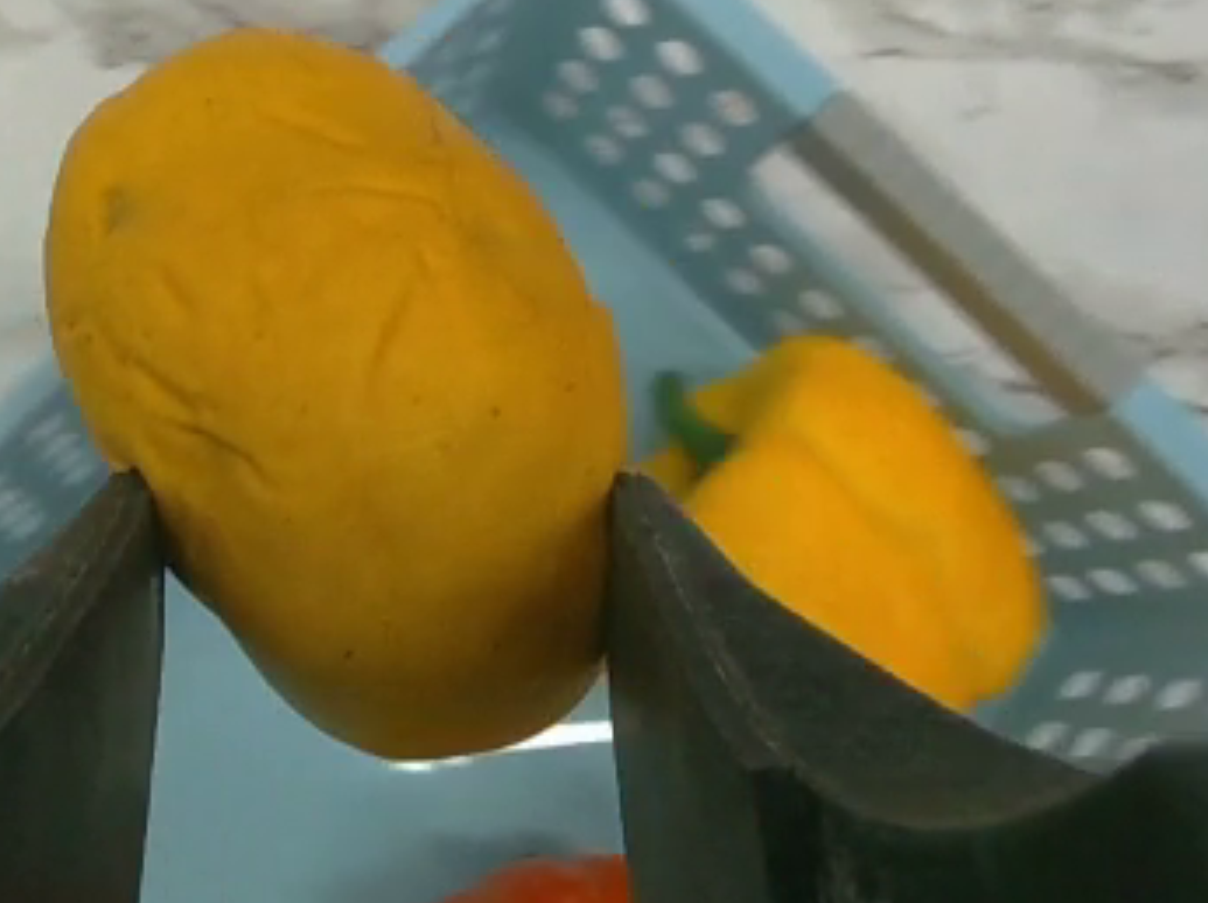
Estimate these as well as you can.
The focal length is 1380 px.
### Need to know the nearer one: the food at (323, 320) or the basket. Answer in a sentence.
Pretty sure it's the food.

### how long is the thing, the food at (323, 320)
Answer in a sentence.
I'd put the food at (323, 320) at 8.0 centimetres.

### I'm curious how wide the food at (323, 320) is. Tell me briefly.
4.8 centimetres wide.

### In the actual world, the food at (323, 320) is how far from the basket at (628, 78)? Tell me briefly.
Roughly 18.0 centimetres in a straight line.

